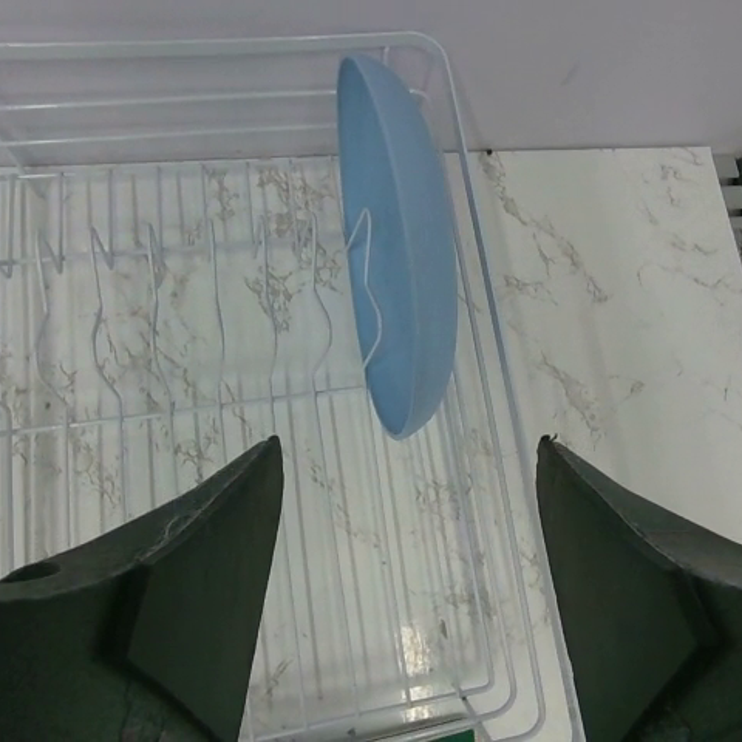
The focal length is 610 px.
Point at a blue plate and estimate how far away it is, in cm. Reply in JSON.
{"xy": [393, 181], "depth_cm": 23.5}
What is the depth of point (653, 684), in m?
0.08
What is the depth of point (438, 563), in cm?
39.2
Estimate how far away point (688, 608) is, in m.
0.07
